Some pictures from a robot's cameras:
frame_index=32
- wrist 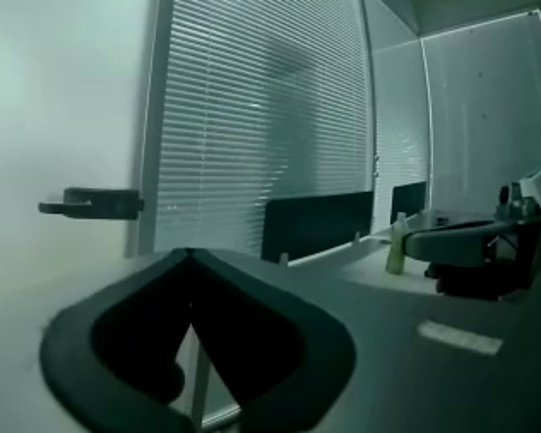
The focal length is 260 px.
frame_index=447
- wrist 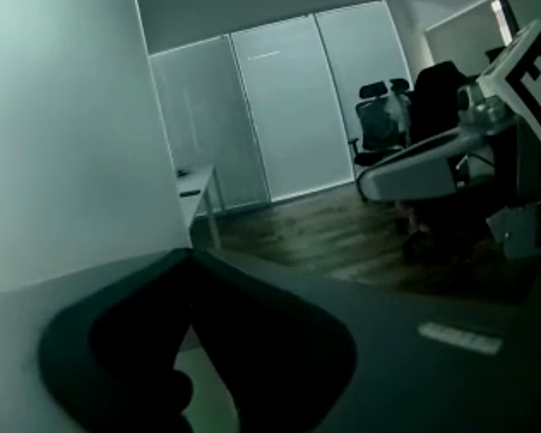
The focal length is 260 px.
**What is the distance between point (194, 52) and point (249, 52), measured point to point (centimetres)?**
Point (194, 52) and point (249, 52) sit about 70.4cm from each other.

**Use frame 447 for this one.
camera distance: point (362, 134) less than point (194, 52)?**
nope

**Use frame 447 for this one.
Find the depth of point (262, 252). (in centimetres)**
From the lens, point (262, 252) is about 241.8cm away.

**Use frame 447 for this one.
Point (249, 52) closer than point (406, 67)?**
yep

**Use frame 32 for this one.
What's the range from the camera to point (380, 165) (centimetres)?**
Measured from the camera, point (380, 165) is 148.9cm away.

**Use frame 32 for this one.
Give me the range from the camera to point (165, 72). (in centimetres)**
The photo places point (165, 72) at a depth of 57.0cm.

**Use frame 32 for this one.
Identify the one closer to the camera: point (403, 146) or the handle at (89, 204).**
Of point (403, 146) and the handle at (89, 204), the camera is closer to the handle at (89, 204).

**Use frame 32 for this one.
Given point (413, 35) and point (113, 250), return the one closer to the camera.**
Checking point (413, 35) against point (113, 250), the one with less depth is point (113, 250).

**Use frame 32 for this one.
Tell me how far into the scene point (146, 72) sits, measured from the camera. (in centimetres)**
The z-distance from the camera to point (146, 72) is 54.0cm.

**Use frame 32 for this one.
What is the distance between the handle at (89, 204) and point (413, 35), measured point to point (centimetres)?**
Measured point to point, the handle at (89, 204) and point (413, 35) are 263.2cm apart.

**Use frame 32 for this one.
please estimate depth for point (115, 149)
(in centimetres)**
From where the picture was taken, point (115, 149) is about 54.5cm away.

